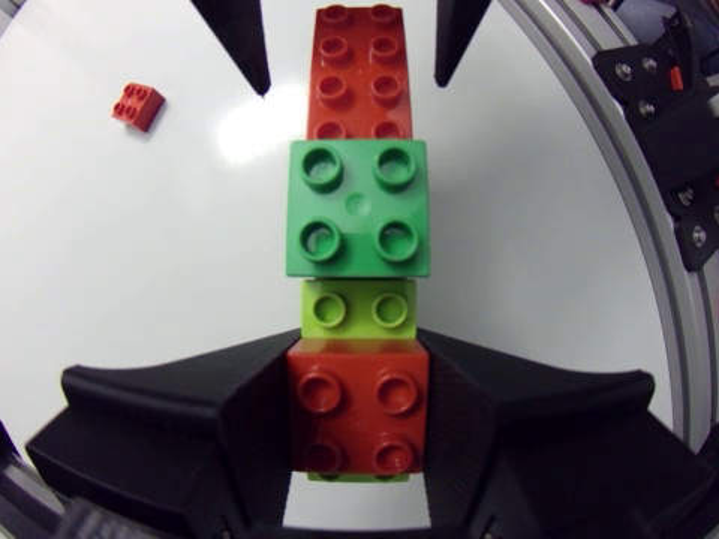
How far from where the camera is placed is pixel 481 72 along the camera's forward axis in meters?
0.195

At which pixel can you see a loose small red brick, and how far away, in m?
[140, 105], 0.189 m

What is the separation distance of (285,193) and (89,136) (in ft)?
0.668

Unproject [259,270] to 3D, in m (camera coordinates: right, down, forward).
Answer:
(-0.059, 0.001, 0.198)

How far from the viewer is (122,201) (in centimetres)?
20.5

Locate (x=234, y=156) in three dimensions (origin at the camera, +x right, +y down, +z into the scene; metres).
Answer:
(-0.081, -0.072, 0.201)

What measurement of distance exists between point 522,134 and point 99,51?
1.305ft

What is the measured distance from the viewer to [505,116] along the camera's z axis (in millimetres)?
193

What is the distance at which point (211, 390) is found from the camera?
1.82 inches

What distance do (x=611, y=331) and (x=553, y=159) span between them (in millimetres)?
124

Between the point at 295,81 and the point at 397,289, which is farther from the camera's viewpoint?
the point at 295,81

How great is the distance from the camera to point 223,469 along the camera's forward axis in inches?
1.59

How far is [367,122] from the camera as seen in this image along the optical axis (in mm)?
97

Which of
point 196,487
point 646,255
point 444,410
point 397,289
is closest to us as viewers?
point 196,487

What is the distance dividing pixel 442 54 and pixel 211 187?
6.49 inches

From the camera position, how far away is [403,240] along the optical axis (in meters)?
0.077

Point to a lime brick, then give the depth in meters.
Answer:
[360, 309], 0.093 meters

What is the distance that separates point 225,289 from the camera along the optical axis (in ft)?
0.651
